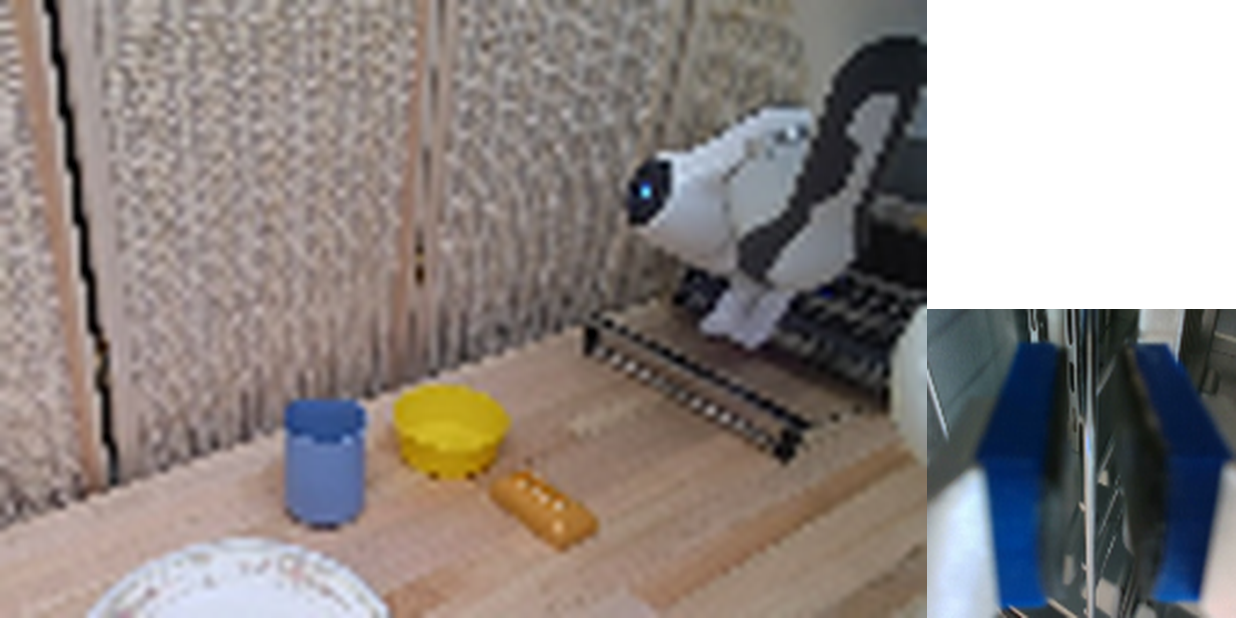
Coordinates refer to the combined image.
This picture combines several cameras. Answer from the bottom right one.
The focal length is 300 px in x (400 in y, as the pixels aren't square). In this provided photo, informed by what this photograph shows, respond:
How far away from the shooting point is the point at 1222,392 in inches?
9.28
